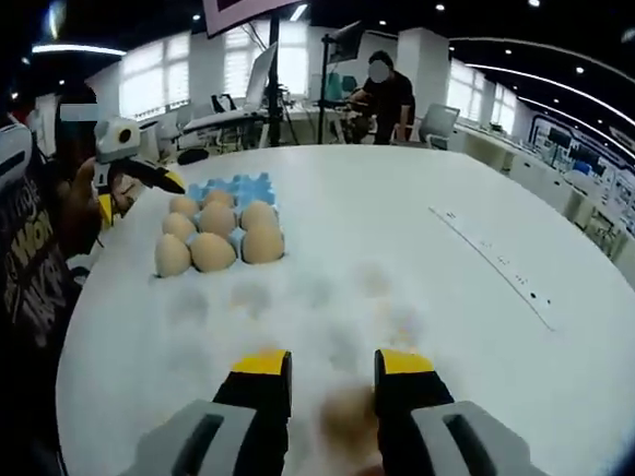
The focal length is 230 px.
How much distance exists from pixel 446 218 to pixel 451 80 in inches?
199.85

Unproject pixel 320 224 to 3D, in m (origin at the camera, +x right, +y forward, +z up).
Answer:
(0.004, 0.314, 0.019)

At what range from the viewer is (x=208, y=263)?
0.638ft

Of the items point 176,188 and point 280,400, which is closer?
point 280,400

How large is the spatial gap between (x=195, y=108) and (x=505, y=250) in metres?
4.464

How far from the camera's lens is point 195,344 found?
134mm

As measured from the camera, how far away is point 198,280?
0.186m

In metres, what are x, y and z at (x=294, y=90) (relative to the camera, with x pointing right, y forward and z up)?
(-0.437, 3.416, 2.573)

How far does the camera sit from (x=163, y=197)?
39.8cm

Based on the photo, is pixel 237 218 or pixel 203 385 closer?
pixel 203 385

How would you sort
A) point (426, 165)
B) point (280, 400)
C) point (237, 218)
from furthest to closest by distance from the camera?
point (426, 165), point (237, 218), point (280, 400)

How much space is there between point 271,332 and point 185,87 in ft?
14.847

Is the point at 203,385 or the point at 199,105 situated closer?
the point at 203,385

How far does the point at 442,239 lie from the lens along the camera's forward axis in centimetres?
29.4

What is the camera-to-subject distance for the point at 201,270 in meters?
0.195

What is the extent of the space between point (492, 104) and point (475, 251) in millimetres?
6256

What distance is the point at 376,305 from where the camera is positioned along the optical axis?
18.2cm

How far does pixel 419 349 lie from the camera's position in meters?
0.161

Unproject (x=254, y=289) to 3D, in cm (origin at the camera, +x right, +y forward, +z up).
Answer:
(-5.2, 18.2, -4.2)

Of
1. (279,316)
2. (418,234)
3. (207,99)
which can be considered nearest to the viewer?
(279,316)

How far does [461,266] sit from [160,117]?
4.559 meters

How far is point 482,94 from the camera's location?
358.8 centimetres

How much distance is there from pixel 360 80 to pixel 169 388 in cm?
457.3
